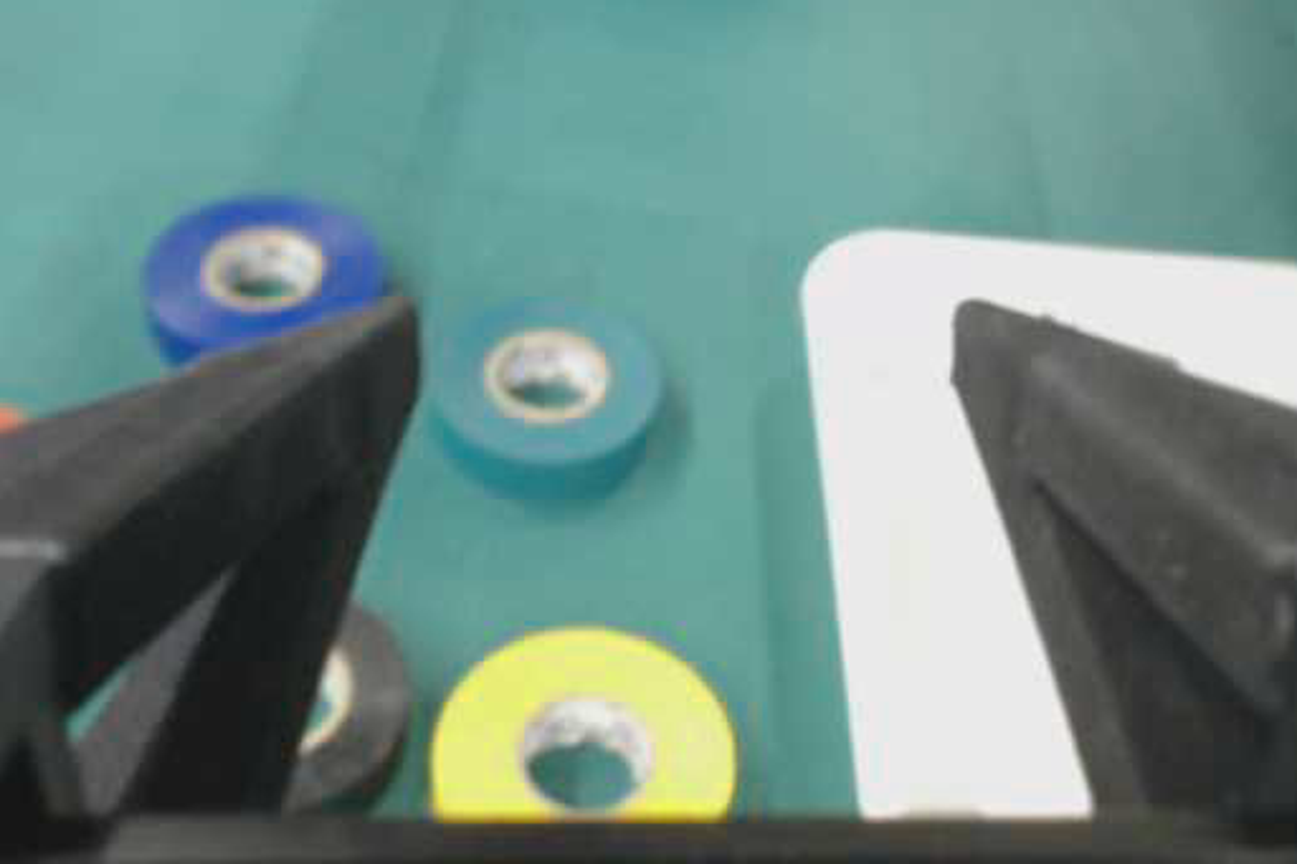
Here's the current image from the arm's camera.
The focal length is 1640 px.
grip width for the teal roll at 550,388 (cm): 6.8
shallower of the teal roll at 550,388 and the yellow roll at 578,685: yellow roll
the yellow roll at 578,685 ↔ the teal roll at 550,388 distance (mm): 121
